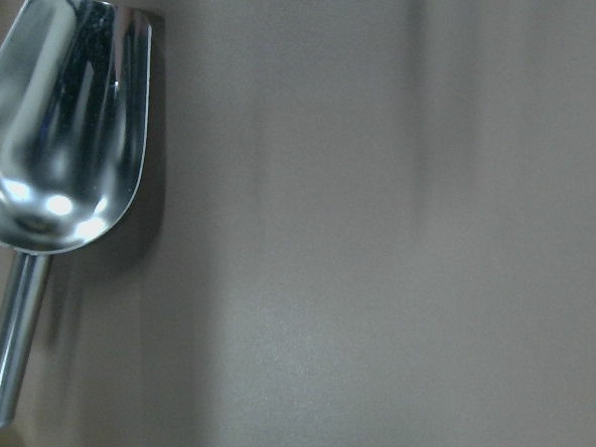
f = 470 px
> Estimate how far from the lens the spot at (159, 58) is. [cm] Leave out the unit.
25.1
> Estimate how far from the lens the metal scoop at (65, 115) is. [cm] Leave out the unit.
22.8
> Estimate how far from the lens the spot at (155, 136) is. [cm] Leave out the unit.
25.6
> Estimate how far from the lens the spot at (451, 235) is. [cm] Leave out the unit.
26.0
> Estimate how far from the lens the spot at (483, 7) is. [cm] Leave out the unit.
24.7
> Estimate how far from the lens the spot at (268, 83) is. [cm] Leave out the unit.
25.3
